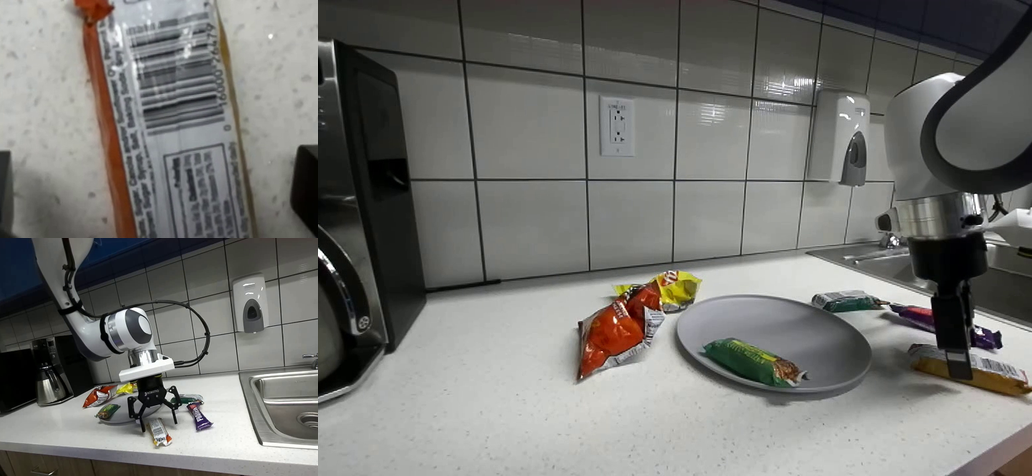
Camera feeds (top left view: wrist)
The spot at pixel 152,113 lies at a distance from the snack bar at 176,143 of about 11 mm.
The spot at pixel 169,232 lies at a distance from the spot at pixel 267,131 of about 53 mm.
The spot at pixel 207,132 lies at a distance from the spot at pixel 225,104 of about 10 mm.
